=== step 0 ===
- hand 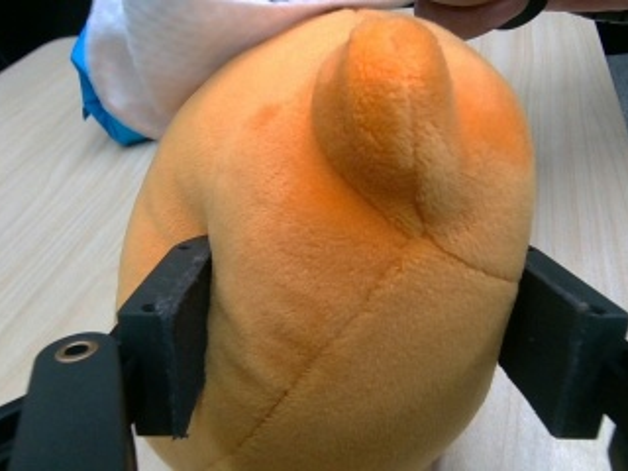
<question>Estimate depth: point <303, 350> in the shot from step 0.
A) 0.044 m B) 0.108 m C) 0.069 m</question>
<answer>C</answer>
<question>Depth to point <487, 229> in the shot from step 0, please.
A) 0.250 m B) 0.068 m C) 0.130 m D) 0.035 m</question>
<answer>B</answer>
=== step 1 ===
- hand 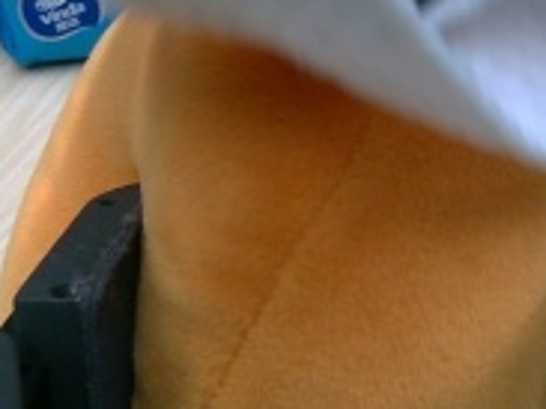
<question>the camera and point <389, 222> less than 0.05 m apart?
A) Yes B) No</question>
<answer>B</answer>
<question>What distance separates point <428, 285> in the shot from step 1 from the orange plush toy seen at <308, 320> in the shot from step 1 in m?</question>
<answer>0.013 m</answer>
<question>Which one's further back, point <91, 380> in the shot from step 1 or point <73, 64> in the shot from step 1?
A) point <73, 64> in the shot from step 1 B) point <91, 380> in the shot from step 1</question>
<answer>A</answer>
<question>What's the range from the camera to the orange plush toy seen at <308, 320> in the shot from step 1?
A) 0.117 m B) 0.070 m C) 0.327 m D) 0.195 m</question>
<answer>B</answer>
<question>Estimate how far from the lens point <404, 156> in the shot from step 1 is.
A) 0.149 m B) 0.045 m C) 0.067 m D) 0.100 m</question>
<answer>C</answer>
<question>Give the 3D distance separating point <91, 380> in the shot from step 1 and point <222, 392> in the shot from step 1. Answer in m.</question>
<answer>0.014 m</answer>
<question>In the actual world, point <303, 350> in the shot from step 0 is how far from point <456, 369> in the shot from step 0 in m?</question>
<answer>0.027 m</answer>
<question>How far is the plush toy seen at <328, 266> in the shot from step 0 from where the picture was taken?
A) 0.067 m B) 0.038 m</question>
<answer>A</answer>
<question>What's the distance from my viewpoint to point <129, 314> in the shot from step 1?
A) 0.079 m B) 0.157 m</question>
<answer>A</answer>
